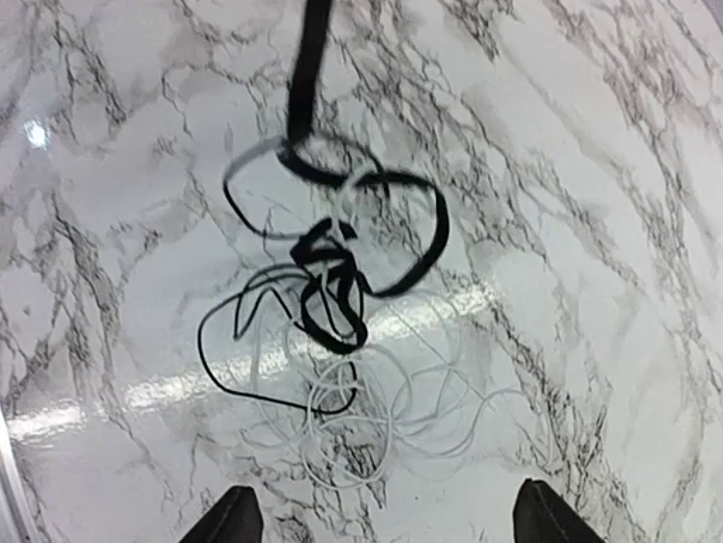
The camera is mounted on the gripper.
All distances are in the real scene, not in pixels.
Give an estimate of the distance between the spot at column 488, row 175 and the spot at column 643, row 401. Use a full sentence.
The distance of the spot at column 488, row 175 from the spot at column 643, row 401 is about 18.9 cm.
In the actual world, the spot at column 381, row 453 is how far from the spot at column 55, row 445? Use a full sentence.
The Euclidean distance from the spot at column 381, row 453 to the spot at column 55, row 445 measures 19.5 cm.
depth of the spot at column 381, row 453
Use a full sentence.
The camera depth at the spot at column 381, row 453 is 26.1 cm.
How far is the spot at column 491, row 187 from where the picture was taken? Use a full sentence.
Seen from the camera, the spot at column 491, row 187 lies at a depth of 30.2 cm.
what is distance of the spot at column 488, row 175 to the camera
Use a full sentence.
In camera coordinates, the spot at column 488, row 175 has a depth of 30.3 cm.
